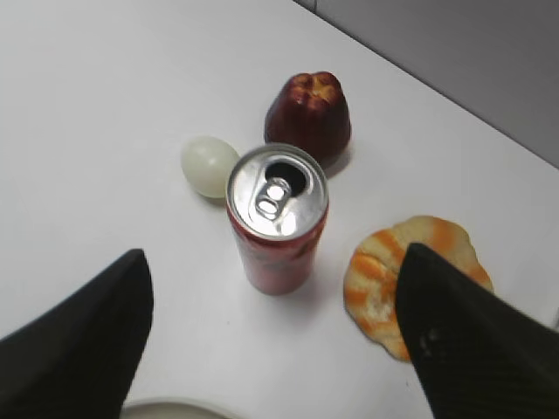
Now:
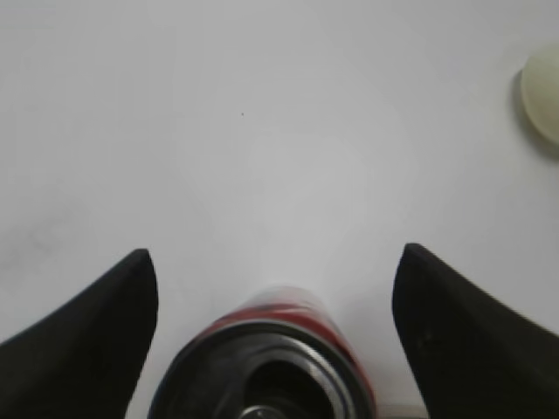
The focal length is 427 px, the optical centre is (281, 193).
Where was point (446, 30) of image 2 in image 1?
[153, 162]
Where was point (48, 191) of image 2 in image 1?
out of view
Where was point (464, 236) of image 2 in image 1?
[184, 289]
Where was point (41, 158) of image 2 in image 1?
out of view
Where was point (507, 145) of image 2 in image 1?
[201, 222]
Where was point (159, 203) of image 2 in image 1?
out of view
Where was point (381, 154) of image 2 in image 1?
[123, 251]
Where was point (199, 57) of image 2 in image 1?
out of view
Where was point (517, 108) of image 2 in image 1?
[203, 198]
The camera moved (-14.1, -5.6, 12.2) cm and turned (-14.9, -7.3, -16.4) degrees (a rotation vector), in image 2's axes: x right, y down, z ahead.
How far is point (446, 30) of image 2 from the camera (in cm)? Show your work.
Same point in image 1: (153, 162)
Lens distortion: small
With the camera's turn undone = (153, 162) rotated by (14.9, 7.3, 16.4) degrees = (234, 20)
Disparity in x = 234 - 446 = -212 px
Pixels from centre = 234 - 281 = -47 px
Depth = (focal length * move right - pixels from centre * move ahead) / disparity = (427 * (-14.1) - (-47) * 12.2) / (-212) = (-6020.7 - (-573.4)) / (-212) = -5447.3 / (-212) = 25.7 cm
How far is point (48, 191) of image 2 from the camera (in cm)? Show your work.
Same point in image 1: out of view, so can't triangulate
Depth by eye ≈ 27.6 cm
